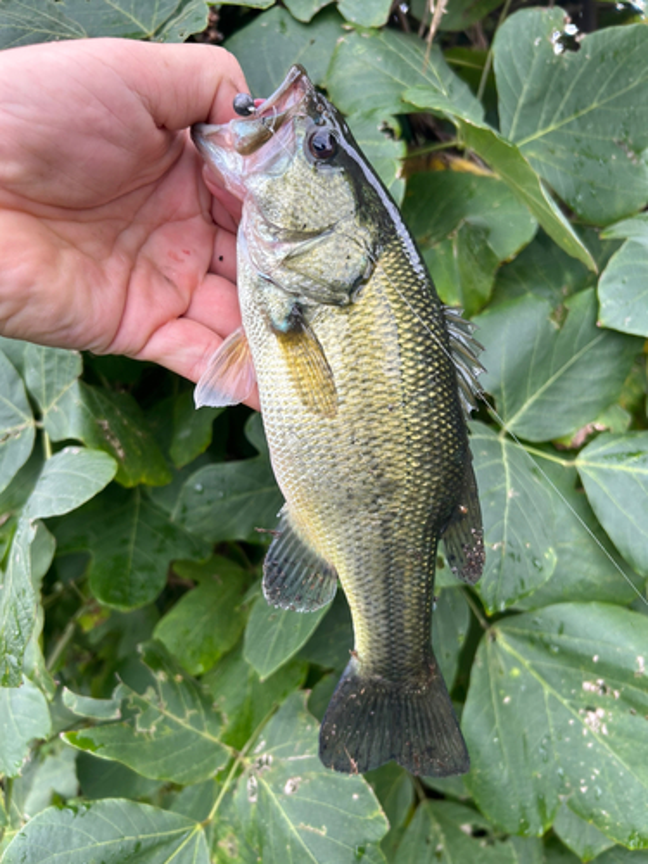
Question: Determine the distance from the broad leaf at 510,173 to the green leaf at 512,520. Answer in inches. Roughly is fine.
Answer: 5in.

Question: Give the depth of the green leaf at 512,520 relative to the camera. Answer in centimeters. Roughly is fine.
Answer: 31cm.

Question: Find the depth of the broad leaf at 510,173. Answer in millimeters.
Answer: 300mm.

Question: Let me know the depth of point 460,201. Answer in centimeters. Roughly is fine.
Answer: 33cm.

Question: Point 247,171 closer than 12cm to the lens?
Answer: No.

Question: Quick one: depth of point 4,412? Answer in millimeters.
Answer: 325mm.

